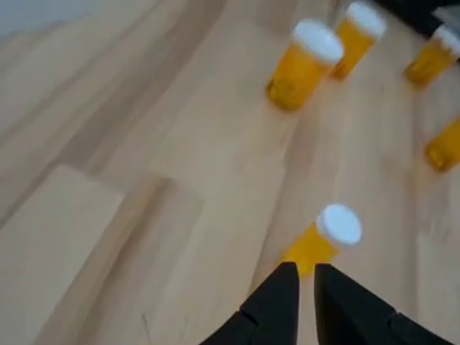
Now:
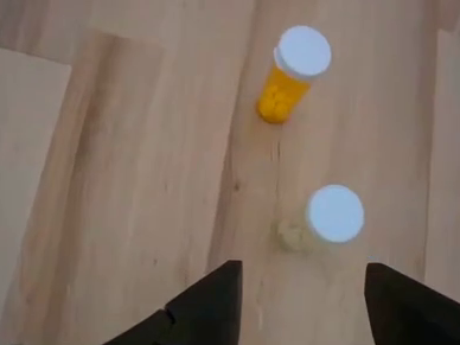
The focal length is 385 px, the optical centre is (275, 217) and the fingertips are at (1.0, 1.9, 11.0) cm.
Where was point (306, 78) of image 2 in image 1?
[340, 245]
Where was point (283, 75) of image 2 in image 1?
[320, 239]
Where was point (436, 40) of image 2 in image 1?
[417, 241]
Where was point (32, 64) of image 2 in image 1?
[91, 186]
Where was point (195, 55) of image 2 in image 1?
[230, 210]
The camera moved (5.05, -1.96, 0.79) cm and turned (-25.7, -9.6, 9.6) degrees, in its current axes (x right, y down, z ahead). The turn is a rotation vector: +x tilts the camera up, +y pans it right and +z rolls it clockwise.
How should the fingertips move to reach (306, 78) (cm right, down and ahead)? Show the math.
Same point in image 1: (340, 245)
Lens distortion: small
Without the rotation = (340, 245) rotated by (25.7, 9.6, -9.6) degrees = (407, 43)
Disparity in x = 407 - 306 = 101 px
Pixels from centre = 407 - 275 = 132 px
Depth = (focal length * move right - pixels from centre * move ahead) / disparity = (385 * 5.05 - 132 * 0.79) / 101 = (1944.25 - 104.28) / 101 = 1839.97 / 101 = 18.2 cm
Right of the camera = (x - centre x) * depth / focal length = (306 - 275) * 18.2 / 385 = 1.5 cm
Down from the camera = (y - centre y) * depth / focal length = (78 - 217) * 18.2 / 385 = -6.6 cm
Offset = (right, down, depth) - fingertips = (1.5, -6.6, 18.2) - (1.0, 1.9, 11.0) = (0.5, -8.5, 7.2) cm
Would closing now pinch that exact spot? no
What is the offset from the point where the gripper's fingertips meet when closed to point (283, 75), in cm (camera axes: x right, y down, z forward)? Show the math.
Same point in image 1: (320, 239)
Lens distortion: small
Without the rotation = (320, 239) rotated by (25.7, 9.6, -9.6) degrees = (383, 41)
Disparity in x = 383 - 283 = 100 px
Pixels from centre = 383 - 275 = 108 px
Depth = (focal length * move right - pixels from centre * move ahead) / disparity = (385 * 5.05 - 108 * 0.79) / 100 = (1944.25 - 85.32) / 100 = 1858.93 / 100 = 18.6 cm
Right of the camera = (x - centre x) * depth / focal length = (283 - 275) * 18.6 / 385 = 0.4 cm
Down from the camera = (y - centre y) * depth / focal length = (75 - 217) * 18.6 / 385 = -6.9 cm
Offset = (right, down, depth) - fingertips = (0.4, -6.9, 18.6) - (1.0, 1.9, 11.0) = (-0.6, -8.8, 7.6) cm
Would closing now pinch that exact spot? no
